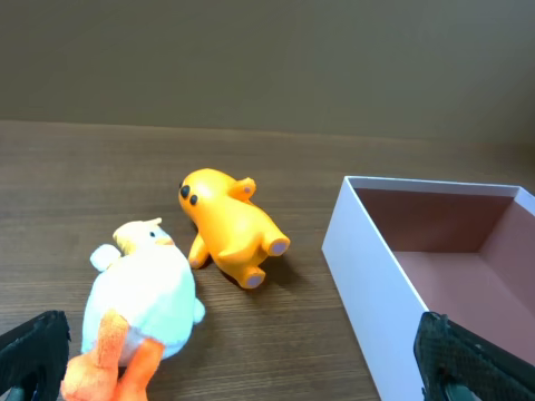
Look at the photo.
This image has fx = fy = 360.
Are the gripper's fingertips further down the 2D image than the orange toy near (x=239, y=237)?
yes

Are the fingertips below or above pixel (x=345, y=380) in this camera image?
above

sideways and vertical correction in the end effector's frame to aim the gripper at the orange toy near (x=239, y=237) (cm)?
left by 0.4 cm and down by 9.0 cm

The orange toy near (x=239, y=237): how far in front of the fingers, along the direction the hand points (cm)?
19.1 cm

